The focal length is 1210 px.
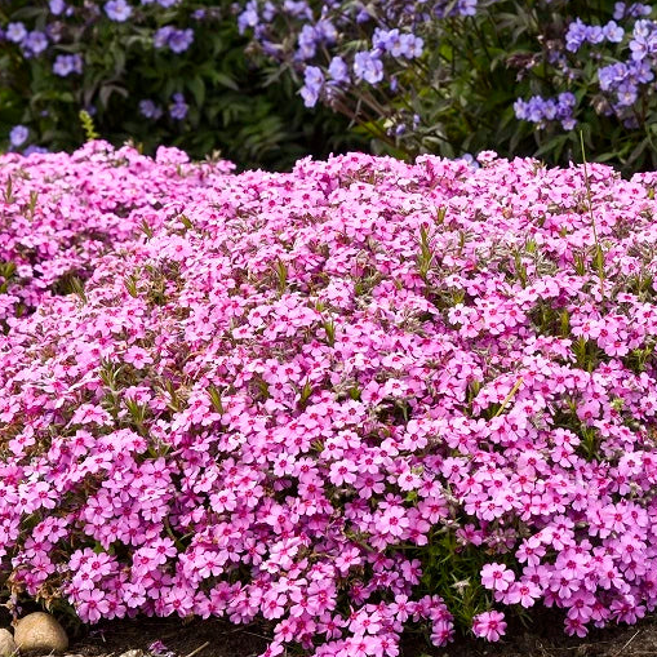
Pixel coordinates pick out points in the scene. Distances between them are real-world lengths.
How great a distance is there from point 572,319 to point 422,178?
3.50ft

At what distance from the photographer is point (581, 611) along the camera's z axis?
3123 millimetres

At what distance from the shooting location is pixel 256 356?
11.4 feet

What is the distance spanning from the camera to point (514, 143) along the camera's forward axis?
529 cm

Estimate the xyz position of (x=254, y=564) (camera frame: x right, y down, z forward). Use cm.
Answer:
(-20, 63, 320)

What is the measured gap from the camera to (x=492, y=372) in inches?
134

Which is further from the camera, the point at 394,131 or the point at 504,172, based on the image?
the point at 394,131

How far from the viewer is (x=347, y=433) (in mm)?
3144

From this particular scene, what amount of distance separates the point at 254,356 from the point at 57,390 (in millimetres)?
598

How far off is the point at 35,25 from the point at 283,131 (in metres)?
1.53

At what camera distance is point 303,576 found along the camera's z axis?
10.3ft

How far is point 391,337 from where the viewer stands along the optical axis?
3.39 metres

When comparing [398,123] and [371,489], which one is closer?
[371,489]

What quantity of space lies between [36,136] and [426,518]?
471 cm

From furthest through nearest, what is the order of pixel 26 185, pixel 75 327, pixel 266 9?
1. pixel 266 9
2. pixel 26 185
3. pixel 75 327

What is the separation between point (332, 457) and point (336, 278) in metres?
0.72

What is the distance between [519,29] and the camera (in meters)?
5.21

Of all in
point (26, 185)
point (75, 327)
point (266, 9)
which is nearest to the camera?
point (75, 327)

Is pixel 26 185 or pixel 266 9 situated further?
pixel 266 9

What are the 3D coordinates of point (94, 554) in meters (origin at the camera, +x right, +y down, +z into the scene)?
(-0.65, 0.63, 3.34)

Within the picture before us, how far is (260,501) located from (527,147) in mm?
2841

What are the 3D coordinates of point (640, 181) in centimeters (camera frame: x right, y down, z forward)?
(113, -53, 437)

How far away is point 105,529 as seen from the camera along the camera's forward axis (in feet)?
10.8
